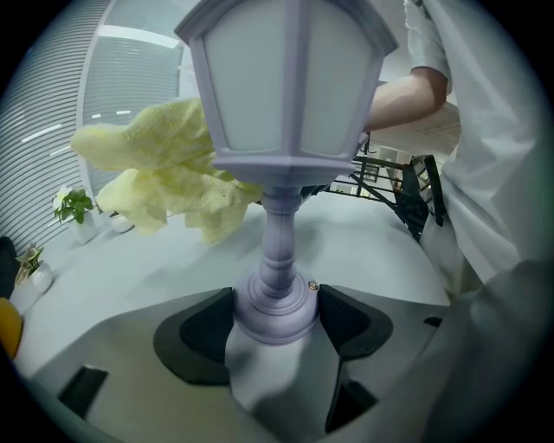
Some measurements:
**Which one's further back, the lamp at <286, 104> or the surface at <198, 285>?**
the surface at <198, 285>

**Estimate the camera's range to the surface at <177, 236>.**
~190 millimetres

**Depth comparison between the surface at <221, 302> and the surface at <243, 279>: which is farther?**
the surface at <243, 279>

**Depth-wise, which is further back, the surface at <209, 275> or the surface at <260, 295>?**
the surface at <209, 275>

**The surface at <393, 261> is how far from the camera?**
~149 millimetres

